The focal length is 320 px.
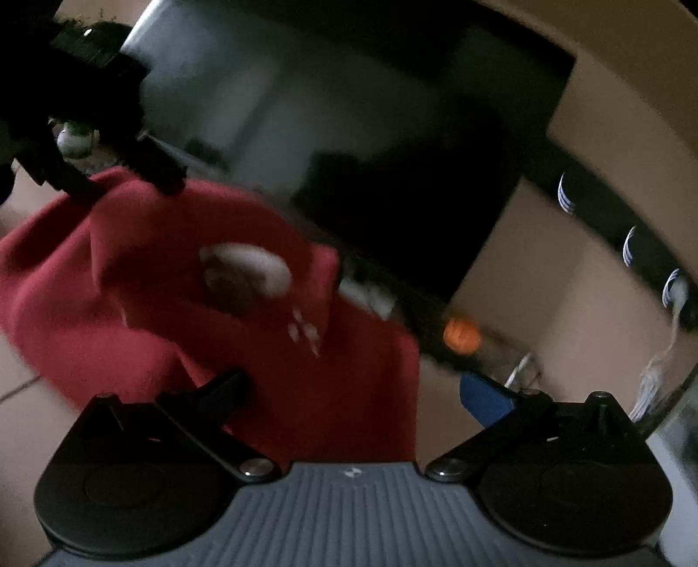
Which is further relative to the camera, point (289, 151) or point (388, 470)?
point (289, 151)

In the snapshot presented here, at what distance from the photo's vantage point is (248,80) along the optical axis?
35.2cm

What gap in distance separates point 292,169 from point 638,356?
54.8cm

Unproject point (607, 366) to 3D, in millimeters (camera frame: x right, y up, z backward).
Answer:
(356, -97, -365)

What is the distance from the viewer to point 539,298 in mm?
371

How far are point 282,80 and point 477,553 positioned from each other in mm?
461

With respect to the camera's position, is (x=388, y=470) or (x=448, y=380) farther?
(x=448, y=380)

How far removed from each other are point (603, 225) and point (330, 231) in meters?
0.350

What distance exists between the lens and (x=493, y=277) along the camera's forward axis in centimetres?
37.9

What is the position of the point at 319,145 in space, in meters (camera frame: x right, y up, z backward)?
(-0.046, 0.185, -0.366)

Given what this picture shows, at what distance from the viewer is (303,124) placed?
361mm

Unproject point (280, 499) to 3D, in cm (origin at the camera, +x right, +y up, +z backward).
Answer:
(-1.4, -3.6, -5.0)

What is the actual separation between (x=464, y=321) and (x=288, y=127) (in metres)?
0.326

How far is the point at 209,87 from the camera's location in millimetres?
359

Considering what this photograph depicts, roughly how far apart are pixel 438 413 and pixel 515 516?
13.23 inches

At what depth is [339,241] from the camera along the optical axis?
389mm

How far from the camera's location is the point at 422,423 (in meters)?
0.334

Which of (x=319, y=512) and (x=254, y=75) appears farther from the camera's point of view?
(x=254, y=75)

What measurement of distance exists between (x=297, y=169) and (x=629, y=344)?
1.679 feet

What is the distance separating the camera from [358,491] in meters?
0.053

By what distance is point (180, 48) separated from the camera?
1.135 feet
